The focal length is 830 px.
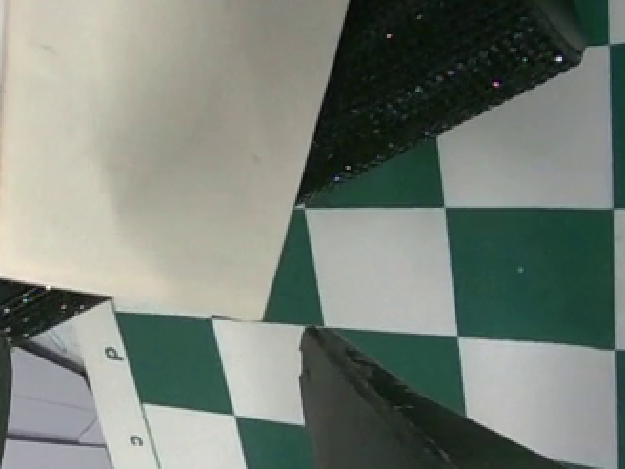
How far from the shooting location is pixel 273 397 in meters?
0.260

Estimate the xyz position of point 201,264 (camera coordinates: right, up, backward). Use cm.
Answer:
(-2.5, -0.7, -18.0)

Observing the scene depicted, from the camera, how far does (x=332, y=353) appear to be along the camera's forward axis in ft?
0.420

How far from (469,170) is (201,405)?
4.86 inches

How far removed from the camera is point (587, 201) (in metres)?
0.201

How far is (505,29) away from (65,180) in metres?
0.091

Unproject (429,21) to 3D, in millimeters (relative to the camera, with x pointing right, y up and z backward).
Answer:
(20, 39, -156)

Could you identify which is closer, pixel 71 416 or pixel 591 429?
pixel 591 429

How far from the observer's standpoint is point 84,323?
0.277m

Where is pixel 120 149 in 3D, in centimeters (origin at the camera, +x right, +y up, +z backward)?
(-4.0, 1.8, -16.8)

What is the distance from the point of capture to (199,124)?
0.165m

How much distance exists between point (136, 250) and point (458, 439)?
101 mm

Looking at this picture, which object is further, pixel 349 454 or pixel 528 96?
pixel 528 96

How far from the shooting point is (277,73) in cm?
16.1

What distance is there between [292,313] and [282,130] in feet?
0.291

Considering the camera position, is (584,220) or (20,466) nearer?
(584,220)

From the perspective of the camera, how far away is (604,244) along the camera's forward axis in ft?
0.670

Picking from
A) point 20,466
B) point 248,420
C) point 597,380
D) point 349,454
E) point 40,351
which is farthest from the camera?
point 20,466

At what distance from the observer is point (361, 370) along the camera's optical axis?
4.70 inches

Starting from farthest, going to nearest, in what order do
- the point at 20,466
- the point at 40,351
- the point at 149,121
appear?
the point at 20,466
the point at 40,351
the point at 149,121

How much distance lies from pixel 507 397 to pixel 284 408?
68 mm

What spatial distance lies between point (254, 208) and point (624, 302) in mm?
93

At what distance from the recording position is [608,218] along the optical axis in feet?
0.658
